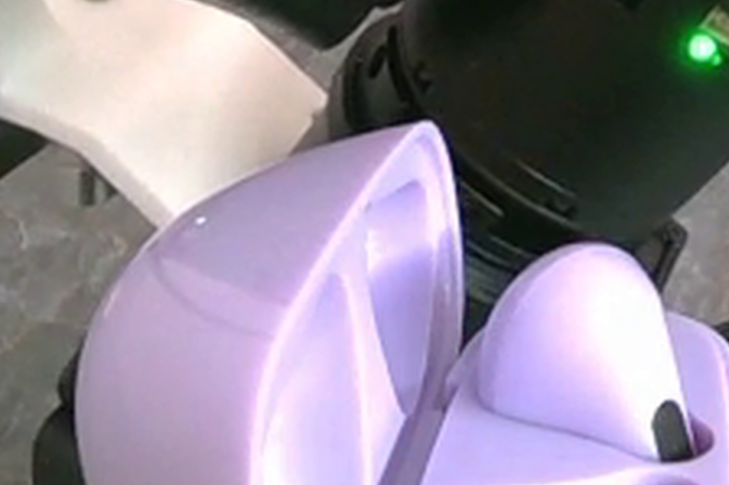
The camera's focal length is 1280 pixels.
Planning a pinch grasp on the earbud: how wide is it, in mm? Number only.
12
